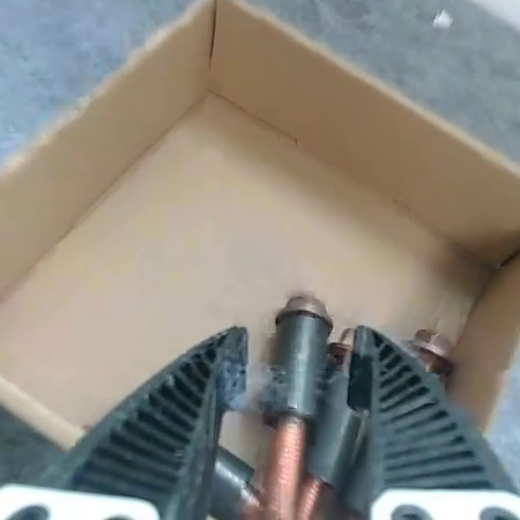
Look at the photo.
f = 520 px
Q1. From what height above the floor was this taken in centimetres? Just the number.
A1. 19.4

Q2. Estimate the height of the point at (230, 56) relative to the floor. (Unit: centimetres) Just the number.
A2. 3.1

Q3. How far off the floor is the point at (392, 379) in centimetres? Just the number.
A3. 9.5

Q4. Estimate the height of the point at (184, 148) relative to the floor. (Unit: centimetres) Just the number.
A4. 0.0

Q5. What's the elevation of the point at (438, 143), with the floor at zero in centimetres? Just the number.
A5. 4.9

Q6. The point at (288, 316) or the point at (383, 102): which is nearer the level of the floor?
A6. point at (288, 316)

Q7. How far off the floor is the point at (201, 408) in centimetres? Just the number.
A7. 8.9

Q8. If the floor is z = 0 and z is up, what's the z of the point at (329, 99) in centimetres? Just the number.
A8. 3.9

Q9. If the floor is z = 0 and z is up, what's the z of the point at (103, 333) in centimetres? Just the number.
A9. 0.0

